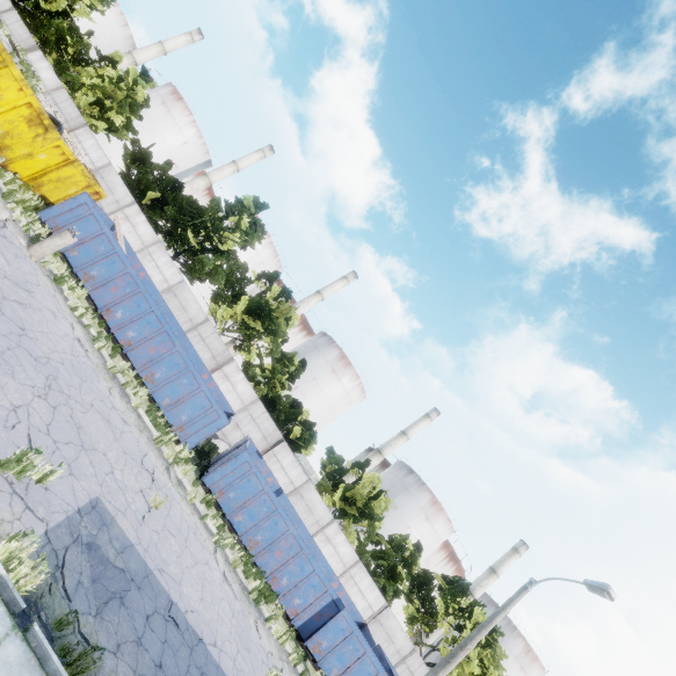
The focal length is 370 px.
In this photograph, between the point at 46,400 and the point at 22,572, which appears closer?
the point at 22,572

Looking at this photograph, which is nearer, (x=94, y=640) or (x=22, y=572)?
(x=22, y=572)

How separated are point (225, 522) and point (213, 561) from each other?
3519 mm

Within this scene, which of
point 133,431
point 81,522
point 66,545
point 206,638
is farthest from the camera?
point 133,431

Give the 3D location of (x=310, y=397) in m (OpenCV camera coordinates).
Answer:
(-4.16, 8.36, 52.94)

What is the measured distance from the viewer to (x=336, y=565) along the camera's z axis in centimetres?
2265

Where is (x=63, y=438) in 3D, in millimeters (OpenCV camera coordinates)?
(-5968, 2174, 7842)

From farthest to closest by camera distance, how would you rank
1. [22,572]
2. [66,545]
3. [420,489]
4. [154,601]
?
[420,489] > [154,601] > [66,545] > [22,572]

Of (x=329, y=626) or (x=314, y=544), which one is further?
(x=314, y=544)

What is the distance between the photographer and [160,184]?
97.8ft

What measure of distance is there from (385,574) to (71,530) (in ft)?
86.3

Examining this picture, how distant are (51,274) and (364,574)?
2278 centimetres

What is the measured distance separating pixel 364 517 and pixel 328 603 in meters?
11.4

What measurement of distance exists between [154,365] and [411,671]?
23.5 m

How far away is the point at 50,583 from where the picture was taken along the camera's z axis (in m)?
5.41

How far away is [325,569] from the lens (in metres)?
19.9

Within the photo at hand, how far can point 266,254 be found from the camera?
2190 inches

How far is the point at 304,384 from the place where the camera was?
174 feet

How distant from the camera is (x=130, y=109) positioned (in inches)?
1019

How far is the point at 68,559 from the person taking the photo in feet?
19.5

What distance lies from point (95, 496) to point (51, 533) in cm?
183

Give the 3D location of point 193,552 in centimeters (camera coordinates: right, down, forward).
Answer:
(-427, 624, 1080)

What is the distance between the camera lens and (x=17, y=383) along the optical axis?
7445 mm
